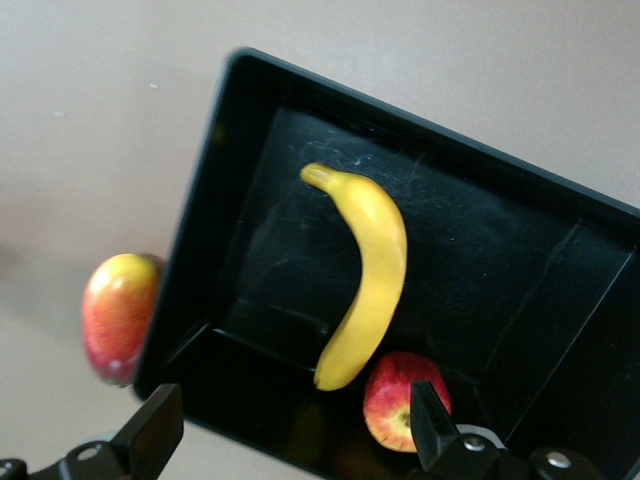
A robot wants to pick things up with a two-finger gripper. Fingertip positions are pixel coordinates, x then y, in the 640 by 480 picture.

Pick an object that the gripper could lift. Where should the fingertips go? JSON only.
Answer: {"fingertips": [[343, 277], [416, 275]]}

